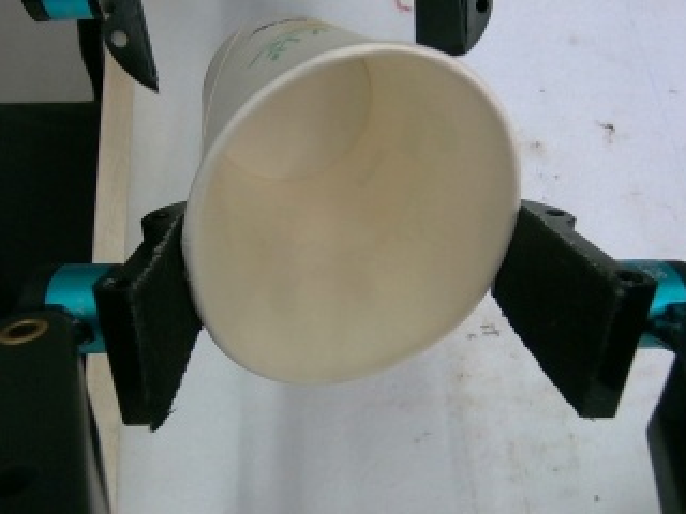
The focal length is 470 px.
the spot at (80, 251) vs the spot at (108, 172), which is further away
The spot at (80, 251)
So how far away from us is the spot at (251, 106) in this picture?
69 mm
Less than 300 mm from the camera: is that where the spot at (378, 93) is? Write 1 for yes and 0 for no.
1
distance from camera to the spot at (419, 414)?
203 mm
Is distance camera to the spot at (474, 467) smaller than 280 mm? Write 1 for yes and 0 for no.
1
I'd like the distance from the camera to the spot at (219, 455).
182 mm
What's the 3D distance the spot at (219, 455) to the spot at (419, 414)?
85 mm
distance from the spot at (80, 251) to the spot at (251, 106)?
278 mm
